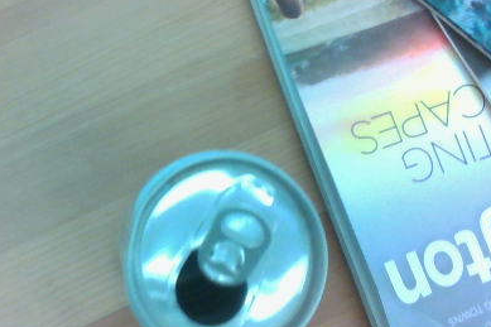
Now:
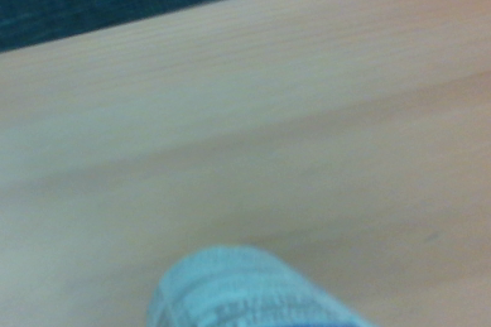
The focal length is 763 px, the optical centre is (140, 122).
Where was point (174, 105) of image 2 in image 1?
out of view
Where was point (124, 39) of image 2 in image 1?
out of view
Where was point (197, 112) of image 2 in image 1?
out of view
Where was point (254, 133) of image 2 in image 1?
out of view
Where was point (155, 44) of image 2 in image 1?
out of view
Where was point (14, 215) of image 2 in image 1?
out of view
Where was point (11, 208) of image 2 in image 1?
out of view
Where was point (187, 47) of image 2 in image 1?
out of view
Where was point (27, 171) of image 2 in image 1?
out of view
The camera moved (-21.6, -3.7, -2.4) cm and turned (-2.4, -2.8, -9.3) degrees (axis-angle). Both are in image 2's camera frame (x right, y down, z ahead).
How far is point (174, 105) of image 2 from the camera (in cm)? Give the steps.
Same point in image 1: out of view, so can't triangulate
Estimated depth ≈ 37.1 cm
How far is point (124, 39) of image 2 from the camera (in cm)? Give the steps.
Same point in image 1: out of view, so can't triangulate
Estimated depth ≈ 37.4 cm
